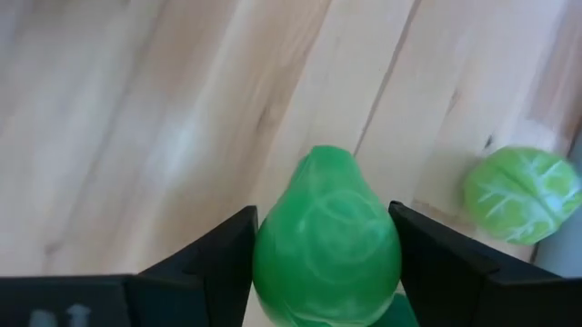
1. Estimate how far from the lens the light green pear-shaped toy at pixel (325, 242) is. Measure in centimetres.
Its depth is about 7.2 centimetres.
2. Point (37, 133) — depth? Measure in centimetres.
The depth is 13.9 centimetres.
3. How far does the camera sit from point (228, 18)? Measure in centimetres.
Its depth is about 15.3 centimetres.
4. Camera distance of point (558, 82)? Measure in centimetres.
About 18.6 centimetres.
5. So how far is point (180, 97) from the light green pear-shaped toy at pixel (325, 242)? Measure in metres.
It comes to 0.114 metres.
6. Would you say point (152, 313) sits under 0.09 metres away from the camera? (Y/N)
Y
